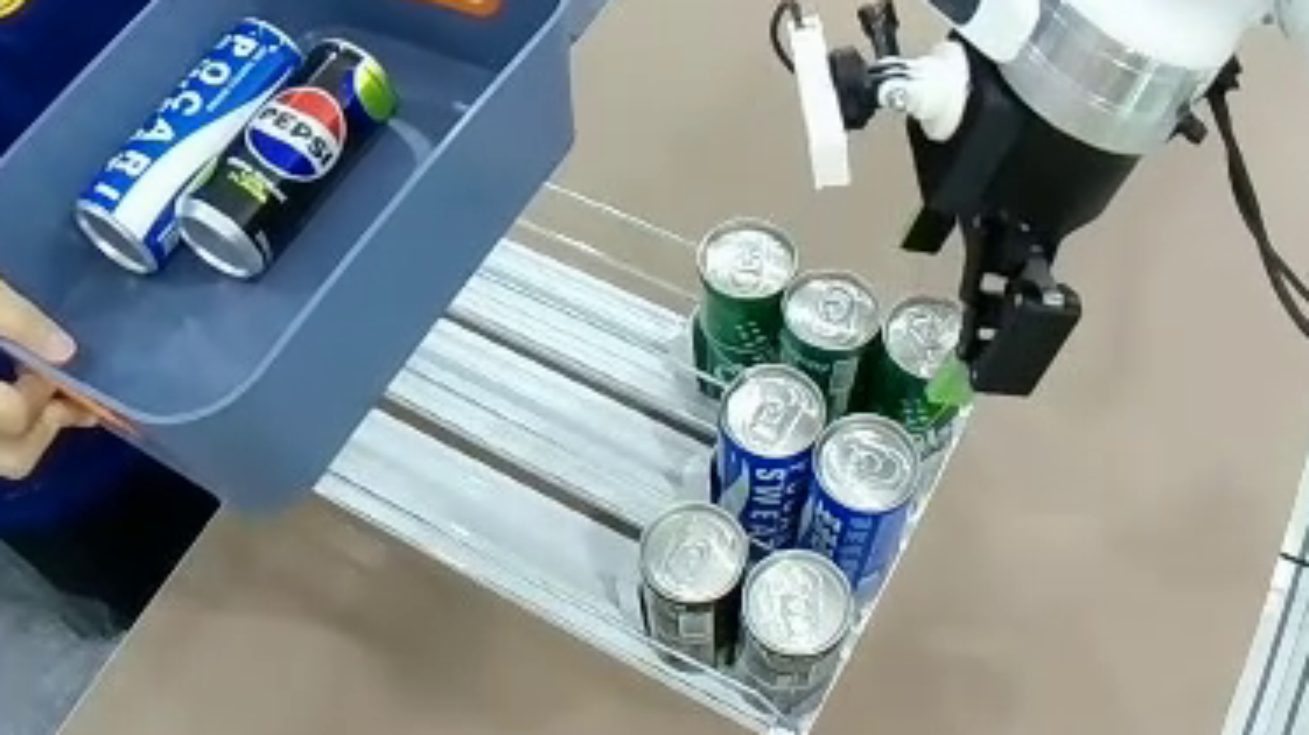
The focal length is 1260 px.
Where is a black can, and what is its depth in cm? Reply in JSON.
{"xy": [271, 176], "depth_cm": 55.9}
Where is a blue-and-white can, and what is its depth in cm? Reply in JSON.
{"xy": [862, 463], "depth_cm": 57.6}
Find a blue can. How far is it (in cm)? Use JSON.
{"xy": [124, 211], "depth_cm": 56.4}
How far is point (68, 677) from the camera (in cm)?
172.0
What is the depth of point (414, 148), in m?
0.607
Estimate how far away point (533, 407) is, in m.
0.771
